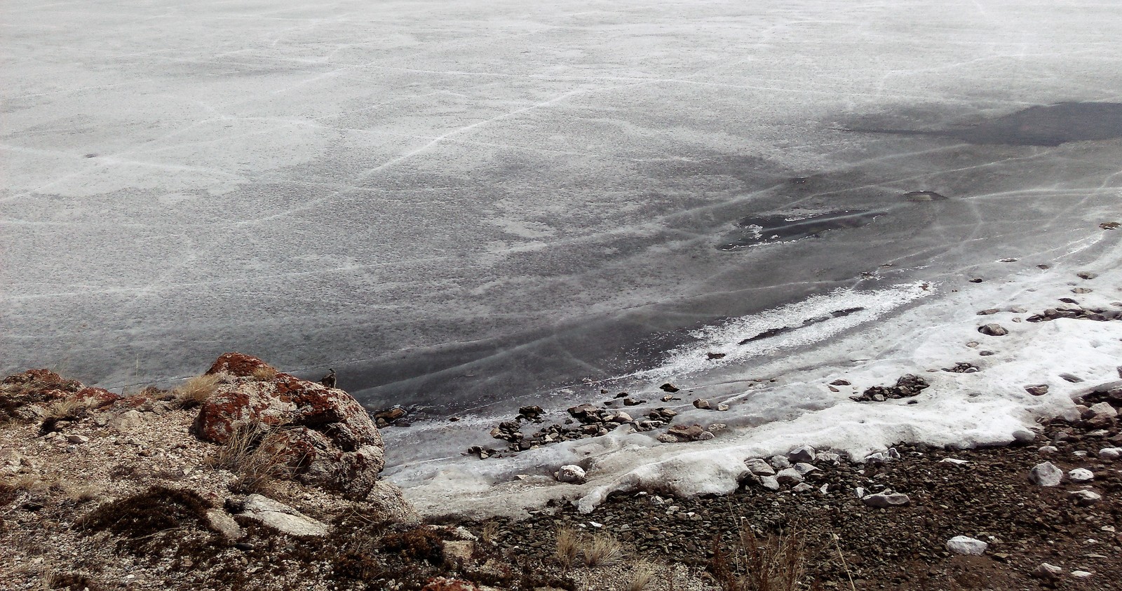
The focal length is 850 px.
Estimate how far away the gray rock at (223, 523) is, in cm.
331.8
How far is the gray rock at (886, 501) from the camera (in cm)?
385.2
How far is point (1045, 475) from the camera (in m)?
3.914
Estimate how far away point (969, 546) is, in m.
3.459
